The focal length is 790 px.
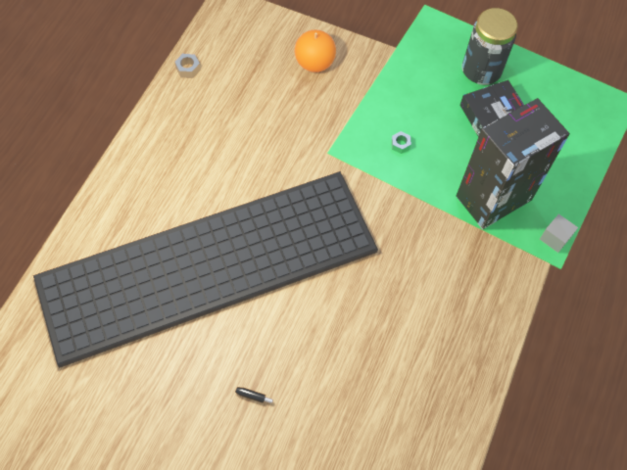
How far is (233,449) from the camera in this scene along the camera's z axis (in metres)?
0.944

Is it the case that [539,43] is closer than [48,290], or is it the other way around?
[48,290]

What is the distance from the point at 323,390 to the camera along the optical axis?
978 millimetres

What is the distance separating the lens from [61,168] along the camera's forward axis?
6.498 feet

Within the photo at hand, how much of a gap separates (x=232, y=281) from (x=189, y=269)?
0.059 m

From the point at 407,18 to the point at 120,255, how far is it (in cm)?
144.4

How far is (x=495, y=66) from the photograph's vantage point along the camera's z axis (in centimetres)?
114.1

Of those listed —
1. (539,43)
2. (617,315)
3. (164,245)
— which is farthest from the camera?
(539,43)

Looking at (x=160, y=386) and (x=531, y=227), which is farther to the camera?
(x=531, y=227)

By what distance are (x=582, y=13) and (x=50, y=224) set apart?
1.566 meters

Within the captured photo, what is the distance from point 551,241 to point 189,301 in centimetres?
48.7

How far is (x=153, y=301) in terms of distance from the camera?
1.006 m

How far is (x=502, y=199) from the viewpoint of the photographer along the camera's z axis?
101.2 centimetres

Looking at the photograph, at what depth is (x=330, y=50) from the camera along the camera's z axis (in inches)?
45.38

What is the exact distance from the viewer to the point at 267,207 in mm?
1070

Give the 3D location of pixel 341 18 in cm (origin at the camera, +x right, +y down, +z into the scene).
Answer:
(7.9, -61.0, 221.5)

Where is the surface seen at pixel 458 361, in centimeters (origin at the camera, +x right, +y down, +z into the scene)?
(18.3, 16.1, 99.8)
